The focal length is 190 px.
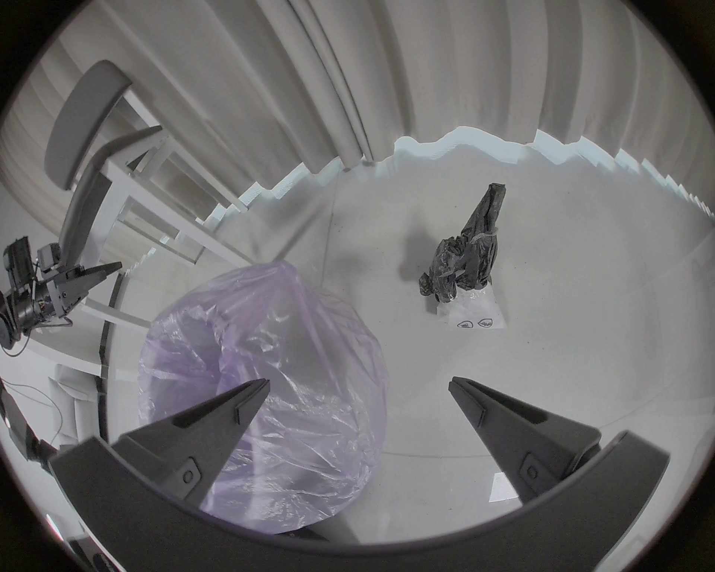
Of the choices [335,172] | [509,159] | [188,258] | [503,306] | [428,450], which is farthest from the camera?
[188,258]

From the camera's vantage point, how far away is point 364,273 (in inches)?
15.14

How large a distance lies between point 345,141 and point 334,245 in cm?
28.4

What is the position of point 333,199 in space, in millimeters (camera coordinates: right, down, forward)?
(-64, -242, 505)

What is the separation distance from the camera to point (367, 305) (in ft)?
1.17

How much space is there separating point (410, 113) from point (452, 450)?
71.0cm

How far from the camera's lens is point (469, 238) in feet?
0.65

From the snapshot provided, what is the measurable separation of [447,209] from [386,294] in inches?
9.11

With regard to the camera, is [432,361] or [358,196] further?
[358,196]

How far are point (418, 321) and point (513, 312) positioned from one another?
164 mm

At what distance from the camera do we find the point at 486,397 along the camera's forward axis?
63 mm

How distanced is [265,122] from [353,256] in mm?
505

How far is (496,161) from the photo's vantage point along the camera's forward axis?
0.38 metres

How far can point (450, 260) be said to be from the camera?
0.23 meters

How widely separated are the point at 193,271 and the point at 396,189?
823 mm

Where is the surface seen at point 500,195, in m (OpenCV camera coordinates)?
(0.147, -0.092, 0.157)

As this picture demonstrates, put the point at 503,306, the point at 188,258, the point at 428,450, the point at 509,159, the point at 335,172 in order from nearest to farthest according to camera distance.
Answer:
the point at 428,450 < the point at 503,306 < the point at 509,159 < the point at 335,172 < the point at 188,258

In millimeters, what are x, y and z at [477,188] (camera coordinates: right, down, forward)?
(281, -227, 373)

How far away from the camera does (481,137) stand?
1.360 ft

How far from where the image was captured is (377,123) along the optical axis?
0.37 m

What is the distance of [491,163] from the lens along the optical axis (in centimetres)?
38.7

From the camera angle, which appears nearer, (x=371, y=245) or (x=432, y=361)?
(x=432, y=361)

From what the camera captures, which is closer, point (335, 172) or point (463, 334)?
point (463, 334)
